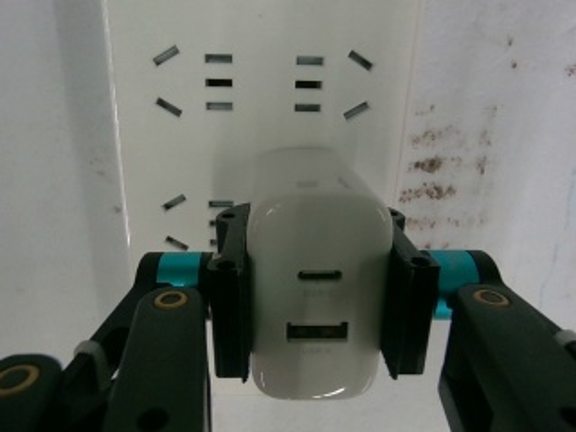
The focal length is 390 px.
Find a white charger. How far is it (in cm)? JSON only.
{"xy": [321, 229], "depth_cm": 8.0}
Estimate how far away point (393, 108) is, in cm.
11.5
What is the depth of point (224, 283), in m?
0.078
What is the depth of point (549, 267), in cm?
16.8
